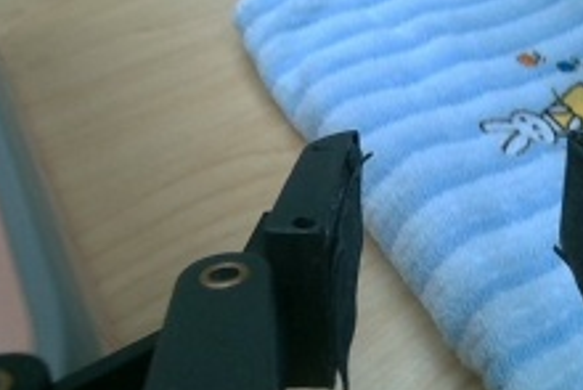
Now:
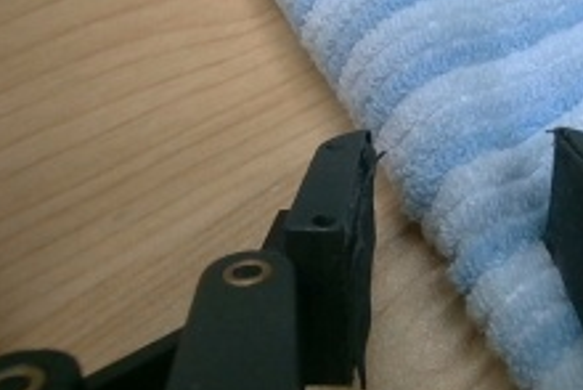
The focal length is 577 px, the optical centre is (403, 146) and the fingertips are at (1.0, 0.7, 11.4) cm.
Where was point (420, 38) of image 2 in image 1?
[446, 219]
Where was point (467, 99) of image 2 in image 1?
[480, 260]
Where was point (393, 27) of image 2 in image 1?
[428, 212]
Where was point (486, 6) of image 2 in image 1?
[491, 191]
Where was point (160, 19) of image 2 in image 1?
[249, 197]
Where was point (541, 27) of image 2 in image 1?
[531, 206]
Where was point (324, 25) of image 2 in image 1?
[378, 208]
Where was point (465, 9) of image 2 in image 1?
[476, 194]
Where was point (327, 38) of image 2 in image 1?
[381, 217]
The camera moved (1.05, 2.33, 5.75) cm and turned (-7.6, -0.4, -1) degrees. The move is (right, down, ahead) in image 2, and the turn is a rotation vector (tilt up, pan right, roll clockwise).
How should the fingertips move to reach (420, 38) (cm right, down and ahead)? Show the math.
Same point in image 1: (446, 219)
Lens distortion: small
Without the rotation = (446, 219) rotated by (7.6, 0.4, 1) degrees = (449, 143)
Shift in y = 143 - 38 = 105 px
Pixels from centre = 143 - 146 = -3 px
Depth = (focal length * move down - pixels from centre * move ahead) / shift = (577 * 2.33 - (-3) * 5.75) / 105 = (1344.41 - (-17.25)) / 105 = 1361.66 / 105 = 13.0 cm
Right of the camera = (x - centre x) * depth / focal length = (420 - 403) * 13.0 / 577 = 0.4 cm
Down from the camera = (y - centre y) * depth / focal length = (38 - 146) * 13.0 / 577 = -2.4 cm
From the fingertips = (right, down, depth) - fingertips = (0.4, -2.4, 13.0) - (1.0, 0.7, 11.4) = (-0.6, -3.1, 1.6) cm
Between the fingers? no
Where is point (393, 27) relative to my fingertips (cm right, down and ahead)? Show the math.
Same point in image 1: (428, 212)
Lens distortion: small
Without the rotation = (428, 212) rotated by (7.6, 0.4, 1) degrees = (431, 136)
Shift in y = 136 - 27 = 109 px
Pixels from centre = 136 - 146 = -10 px
Depth = (focal length * move down - pixels from centre * move ahead) / shift = (577 * 2.33 - (-10) * 5.75) / 109 = (1344.41 - (-57.5)) / 109 = 1401.91 / 109 = 12.9 cm
Right of the camera = (x - centre x) * depth / focal length = (393 - 403) * 12.9 / 577 = -0.2 cm
Down from the camera = (y - centre y) * depth / focal length = (27 - 146) * 12.9 / 577 = -2.7 cm
From the fingertips = (right, down, depth) - fingertips = (-0.2, -2.7, 12.9) - (1.0, 0.7, 11.4) = (-1.2, -3.4, 1.5) cm
Between the fingers? no
